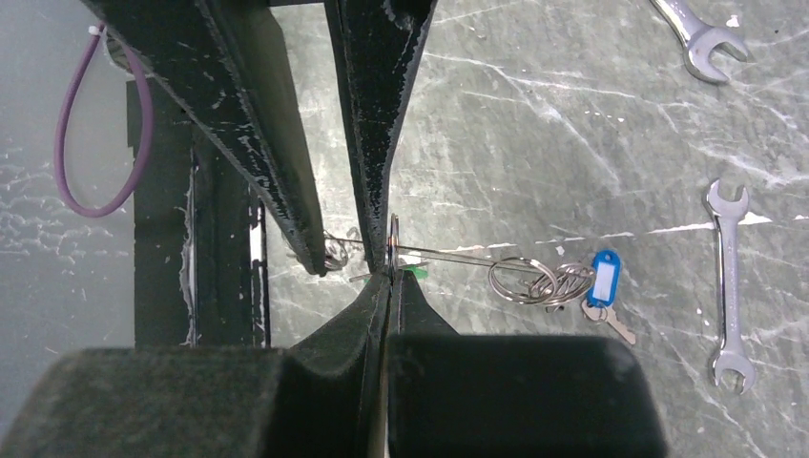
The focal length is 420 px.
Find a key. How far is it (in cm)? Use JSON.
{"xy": [611, 317], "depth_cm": 34.1}
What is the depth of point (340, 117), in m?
0.379
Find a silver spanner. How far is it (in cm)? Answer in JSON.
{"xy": [729, 212], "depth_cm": 34.2}
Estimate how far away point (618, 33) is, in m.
0.372
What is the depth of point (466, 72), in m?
0.376
